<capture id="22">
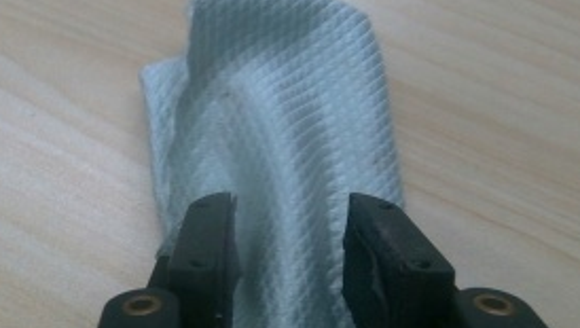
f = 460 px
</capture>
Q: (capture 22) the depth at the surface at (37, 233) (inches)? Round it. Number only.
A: 4
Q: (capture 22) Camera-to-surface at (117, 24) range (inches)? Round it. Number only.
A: 6
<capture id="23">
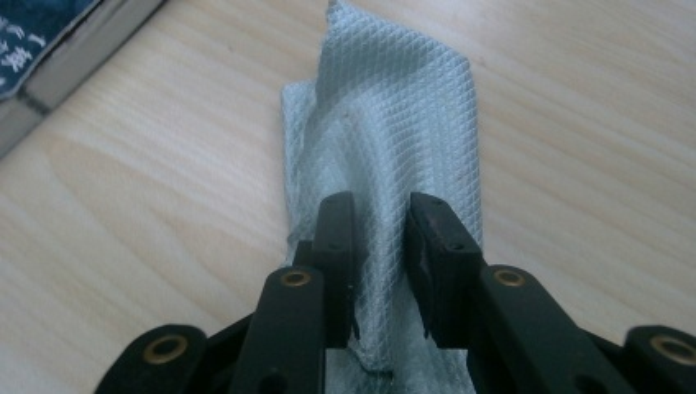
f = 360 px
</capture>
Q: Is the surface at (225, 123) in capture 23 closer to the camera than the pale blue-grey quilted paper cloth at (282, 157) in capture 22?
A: No
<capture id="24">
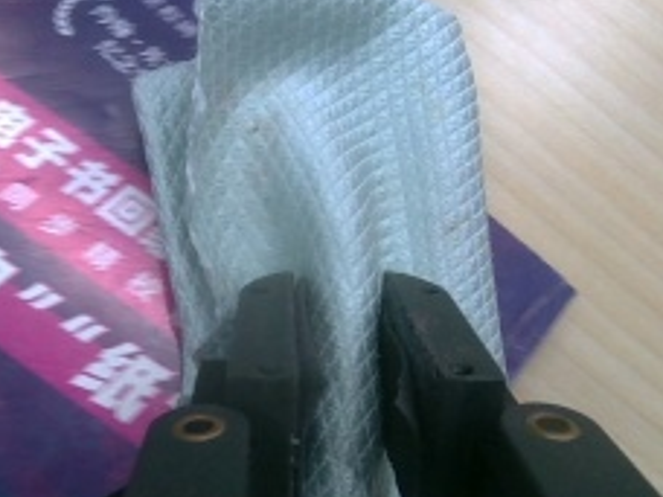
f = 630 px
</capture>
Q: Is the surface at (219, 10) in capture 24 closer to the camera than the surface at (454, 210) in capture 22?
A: Yes
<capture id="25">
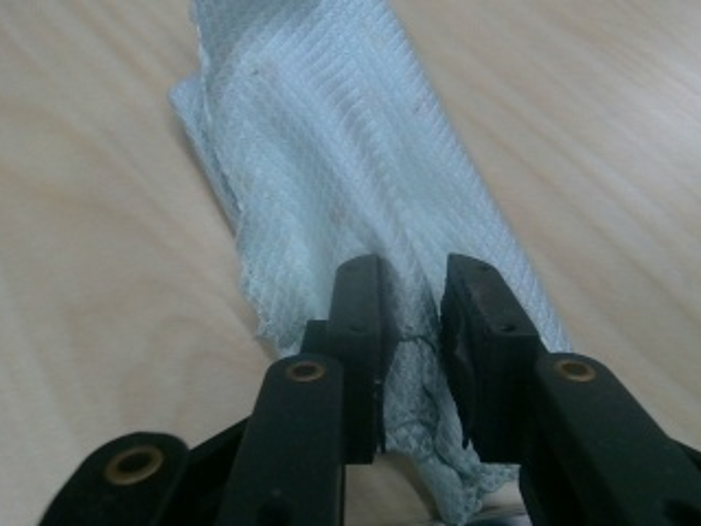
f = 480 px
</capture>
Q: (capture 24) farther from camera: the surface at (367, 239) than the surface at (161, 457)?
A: Yes
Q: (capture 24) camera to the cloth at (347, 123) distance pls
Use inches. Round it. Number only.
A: 4
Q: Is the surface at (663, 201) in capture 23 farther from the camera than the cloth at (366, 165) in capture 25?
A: Yes
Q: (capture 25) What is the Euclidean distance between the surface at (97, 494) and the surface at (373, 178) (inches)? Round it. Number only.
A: 3
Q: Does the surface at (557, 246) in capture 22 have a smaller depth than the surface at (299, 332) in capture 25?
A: No
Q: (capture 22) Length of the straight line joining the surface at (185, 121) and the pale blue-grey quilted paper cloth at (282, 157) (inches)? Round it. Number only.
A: 1
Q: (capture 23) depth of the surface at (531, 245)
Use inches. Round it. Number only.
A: 5
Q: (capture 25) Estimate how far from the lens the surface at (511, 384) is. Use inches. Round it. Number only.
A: 3
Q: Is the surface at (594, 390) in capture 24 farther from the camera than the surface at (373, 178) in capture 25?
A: Yes
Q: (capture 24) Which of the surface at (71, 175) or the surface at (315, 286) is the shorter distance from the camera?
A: surface at (315, 286)
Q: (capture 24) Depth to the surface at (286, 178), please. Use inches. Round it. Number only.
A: 4
